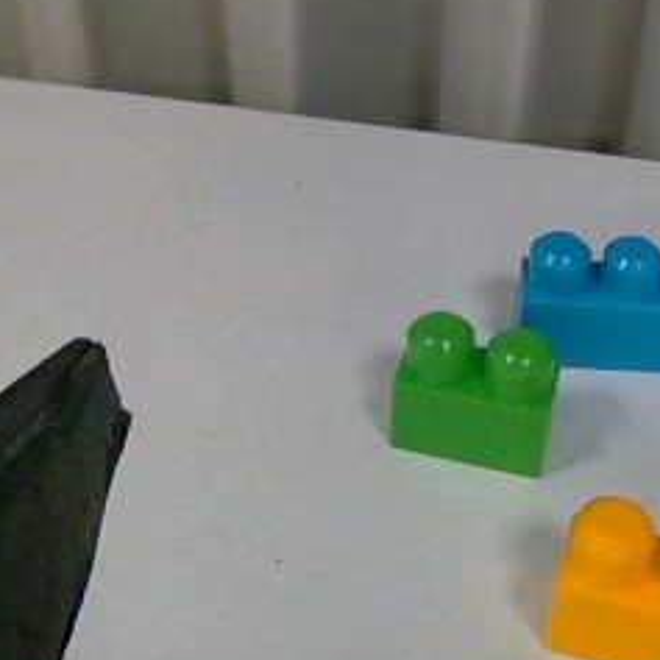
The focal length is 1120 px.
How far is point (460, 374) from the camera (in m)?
0.435
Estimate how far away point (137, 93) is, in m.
0.756
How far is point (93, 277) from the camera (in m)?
0.548
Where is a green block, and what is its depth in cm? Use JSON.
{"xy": [472, 402], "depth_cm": 43.4}
